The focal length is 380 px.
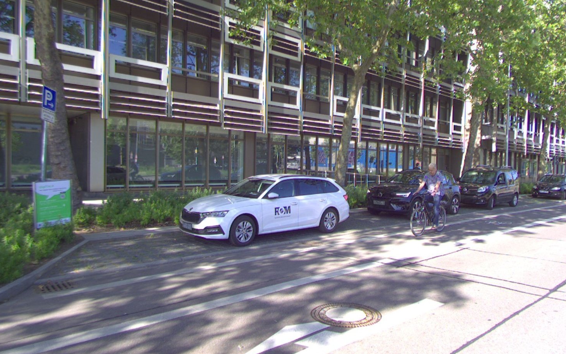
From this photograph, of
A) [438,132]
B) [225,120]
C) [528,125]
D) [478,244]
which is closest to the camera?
[478,244]

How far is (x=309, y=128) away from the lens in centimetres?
2118

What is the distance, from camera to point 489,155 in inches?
1322

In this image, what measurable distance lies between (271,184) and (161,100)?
8782 millimetres

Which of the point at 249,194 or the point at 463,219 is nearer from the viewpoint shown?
the point at 249,194

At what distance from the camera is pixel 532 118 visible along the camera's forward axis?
40.6 meters

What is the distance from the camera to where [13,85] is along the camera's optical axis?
13.4m

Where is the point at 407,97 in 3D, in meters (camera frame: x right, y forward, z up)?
(9.74, 29.65, 5.99)

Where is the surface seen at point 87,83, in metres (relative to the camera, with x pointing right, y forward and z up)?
(-7.05, 13.88, 3.24)

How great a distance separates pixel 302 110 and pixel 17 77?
12628 mm

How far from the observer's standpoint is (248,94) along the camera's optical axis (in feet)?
64.5

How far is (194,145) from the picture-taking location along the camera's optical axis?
2673 centimetres

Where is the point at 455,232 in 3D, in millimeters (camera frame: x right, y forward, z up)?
(4480, 9892, -1382)

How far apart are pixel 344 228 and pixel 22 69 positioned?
451 inches

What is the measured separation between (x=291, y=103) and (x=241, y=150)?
3576 mm

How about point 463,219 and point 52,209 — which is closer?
point 52,209

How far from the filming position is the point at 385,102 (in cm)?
2976

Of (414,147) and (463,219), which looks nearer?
(463,219)

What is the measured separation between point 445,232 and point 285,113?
517 inches

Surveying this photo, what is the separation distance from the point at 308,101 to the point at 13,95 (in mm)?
14220

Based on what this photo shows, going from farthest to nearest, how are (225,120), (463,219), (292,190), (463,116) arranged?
1. (463,116)
2. (225,120)
3. (463,219)
4. (292,190)

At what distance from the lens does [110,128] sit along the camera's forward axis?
51.1ft

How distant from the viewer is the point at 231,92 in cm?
1901
